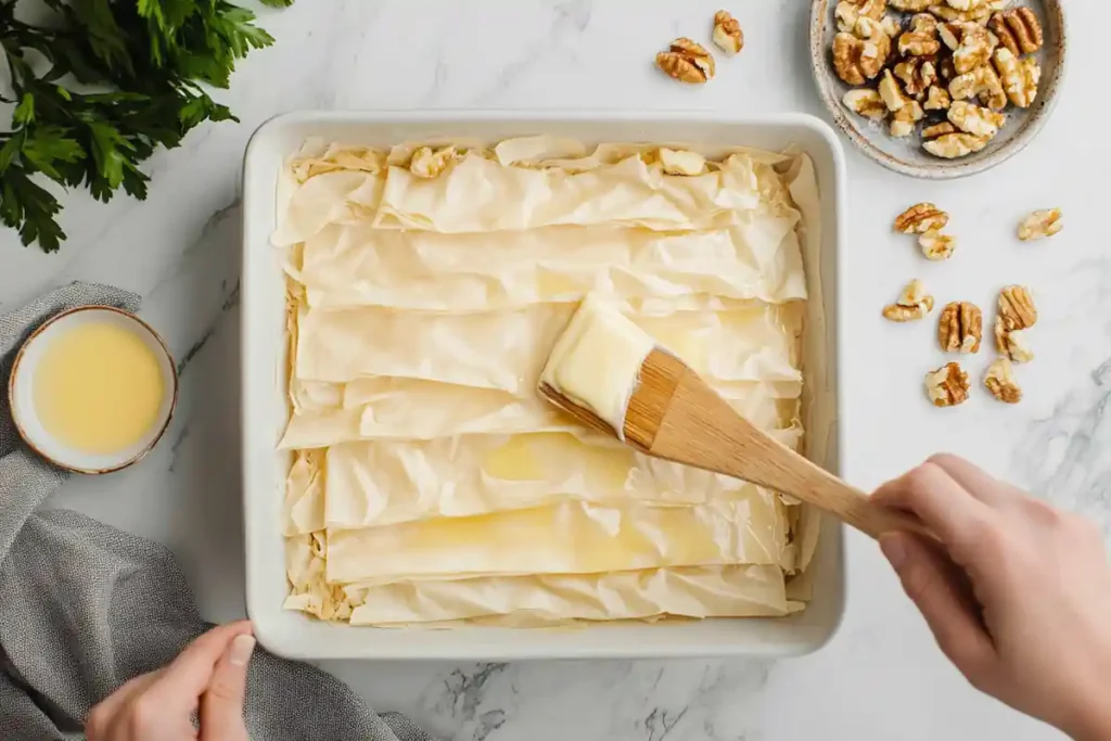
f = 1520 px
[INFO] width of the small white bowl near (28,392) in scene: 7.5cm
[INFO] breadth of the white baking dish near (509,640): 24.9cm
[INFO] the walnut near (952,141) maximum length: 2.9cm
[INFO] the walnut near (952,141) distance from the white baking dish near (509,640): 29.4cm
